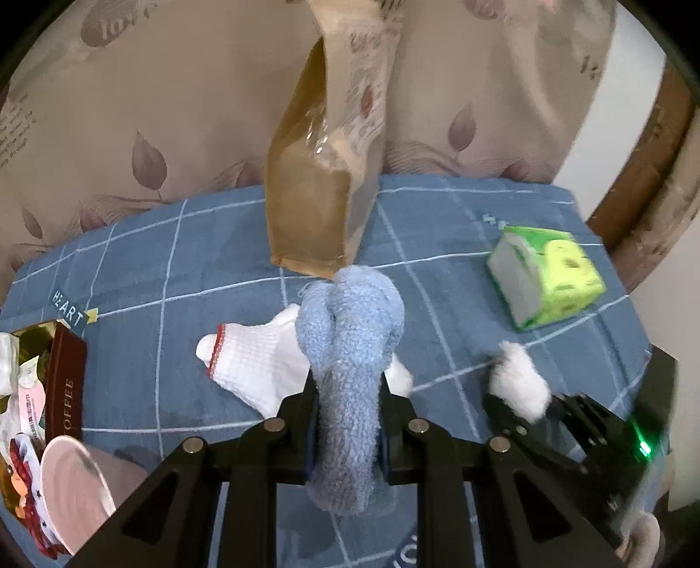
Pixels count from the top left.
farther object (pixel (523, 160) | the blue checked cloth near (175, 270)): Pixel (523, 160)
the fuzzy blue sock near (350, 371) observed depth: 89 millimeters
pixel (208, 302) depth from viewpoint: 228 millimeters
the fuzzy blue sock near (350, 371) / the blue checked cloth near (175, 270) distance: 246 millimeters
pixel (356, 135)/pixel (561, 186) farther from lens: Pixel (561, 186)
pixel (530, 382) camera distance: 161 millimeters
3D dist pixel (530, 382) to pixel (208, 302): 282 millimeters
